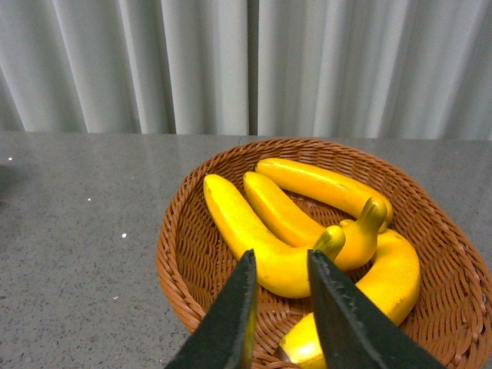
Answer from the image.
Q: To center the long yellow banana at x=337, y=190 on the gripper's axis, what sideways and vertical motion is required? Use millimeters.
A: 97 mm to the right, then 110 mm down
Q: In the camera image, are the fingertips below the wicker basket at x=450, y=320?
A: No
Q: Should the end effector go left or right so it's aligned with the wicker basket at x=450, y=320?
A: Right
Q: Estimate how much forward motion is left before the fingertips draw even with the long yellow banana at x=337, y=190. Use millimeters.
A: 231 mm
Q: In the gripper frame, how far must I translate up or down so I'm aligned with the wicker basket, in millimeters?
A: 112 mm down
